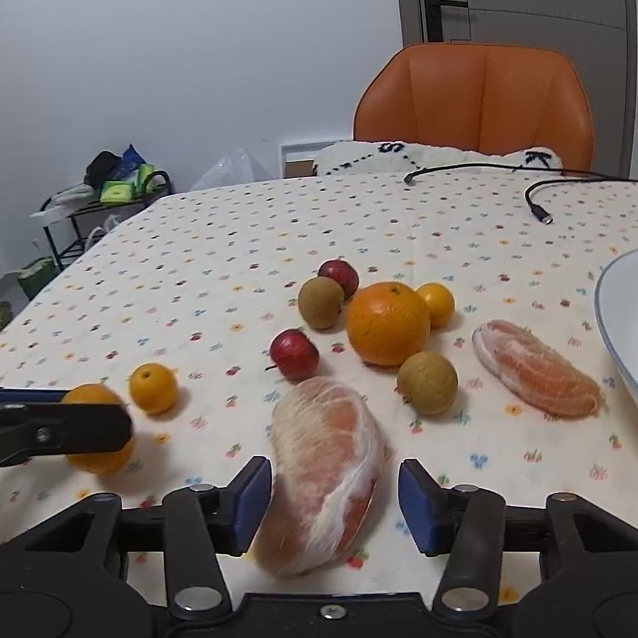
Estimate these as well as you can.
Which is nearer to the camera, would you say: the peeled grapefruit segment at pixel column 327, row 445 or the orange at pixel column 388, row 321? peeled grapefruit segment
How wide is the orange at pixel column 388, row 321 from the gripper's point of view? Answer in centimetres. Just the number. 4.0
